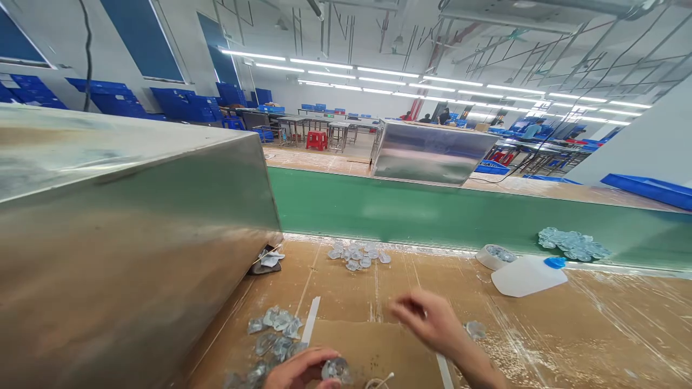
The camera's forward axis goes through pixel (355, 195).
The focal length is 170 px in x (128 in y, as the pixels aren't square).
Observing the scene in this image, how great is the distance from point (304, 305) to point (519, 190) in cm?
150.2

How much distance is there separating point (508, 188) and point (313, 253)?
138.5cm

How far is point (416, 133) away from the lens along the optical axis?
2.835ft

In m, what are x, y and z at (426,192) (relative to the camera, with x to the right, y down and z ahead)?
(0.439, -0.021, 1.048)

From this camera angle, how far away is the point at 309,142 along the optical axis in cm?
400.0

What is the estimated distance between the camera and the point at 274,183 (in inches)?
50.63

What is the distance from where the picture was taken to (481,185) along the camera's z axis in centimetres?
115.6

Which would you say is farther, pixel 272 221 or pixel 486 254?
pixel 486 254

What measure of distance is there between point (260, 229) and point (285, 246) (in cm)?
16.1

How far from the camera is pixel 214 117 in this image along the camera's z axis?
530.0 centimetres

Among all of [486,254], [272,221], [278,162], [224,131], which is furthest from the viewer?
[278,162]

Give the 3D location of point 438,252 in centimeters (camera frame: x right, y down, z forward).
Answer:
(26.9, 24.3, 54.6)

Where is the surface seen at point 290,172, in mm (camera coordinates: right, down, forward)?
(-440, -207, 1141)

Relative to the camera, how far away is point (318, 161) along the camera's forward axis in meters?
1.204

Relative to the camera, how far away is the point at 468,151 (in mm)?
995

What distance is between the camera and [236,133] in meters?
0.261

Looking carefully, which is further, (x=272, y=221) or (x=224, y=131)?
(x=272, y=221)

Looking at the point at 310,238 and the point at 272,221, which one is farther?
the point at 310,238

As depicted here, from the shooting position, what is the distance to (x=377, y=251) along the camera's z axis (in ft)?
1.626

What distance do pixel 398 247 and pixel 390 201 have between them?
2.244ft

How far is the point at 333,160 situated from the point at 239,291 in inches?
42.39

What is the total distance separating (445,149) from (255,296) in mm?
1113

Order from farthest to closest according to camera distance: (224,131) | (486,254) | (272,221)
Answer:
(486,254) → (272,221) → (224,131)
